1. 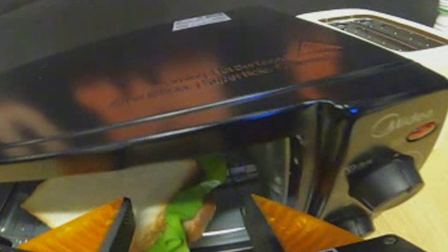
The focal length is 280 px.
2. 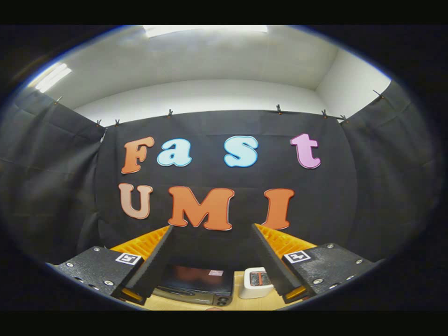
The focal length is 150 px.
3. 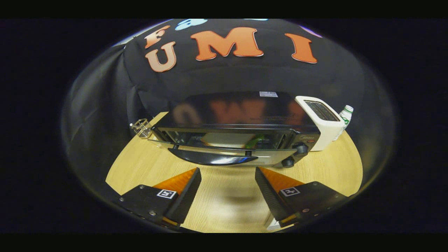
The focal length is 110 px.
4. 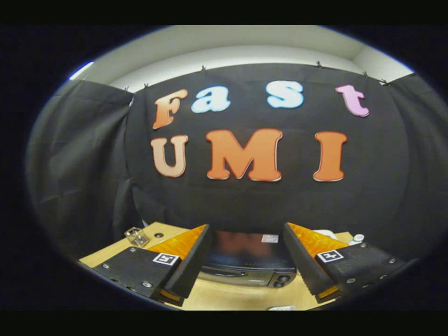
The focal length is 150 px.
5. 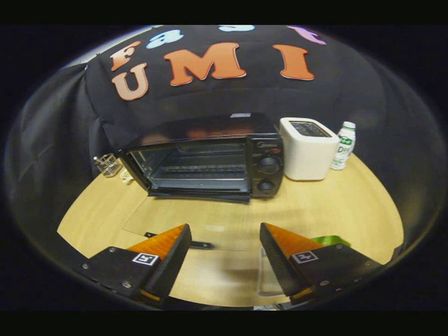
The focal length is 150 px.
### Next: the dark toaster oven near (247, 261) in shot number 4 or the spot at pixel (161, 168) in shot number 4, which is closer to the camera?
dark toaster oven near (247, 261) in shot number 4

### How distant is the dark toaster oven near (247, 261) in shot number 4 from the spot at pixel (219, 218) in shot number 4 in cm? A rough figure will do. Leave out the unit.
45

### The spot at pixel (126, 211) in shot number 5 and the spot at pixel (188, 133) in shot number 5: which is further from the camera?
spot at pixel (126, 211) in shot number 5

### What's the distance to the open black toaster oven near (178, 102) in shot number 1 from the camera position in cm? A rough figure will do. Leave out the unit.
11

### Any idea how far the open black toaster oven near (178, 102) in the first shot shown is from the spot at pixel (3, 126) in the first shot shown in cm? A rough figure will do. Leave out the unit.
11

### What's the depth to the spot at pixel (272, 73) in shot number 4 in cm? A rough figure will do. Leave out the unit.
61

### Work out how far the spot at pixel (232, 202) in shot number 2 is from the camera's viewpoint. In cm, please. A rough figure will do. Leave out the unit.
81

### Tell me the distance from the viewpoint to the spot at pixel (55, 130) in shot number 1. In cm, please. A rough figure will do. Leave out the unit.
11

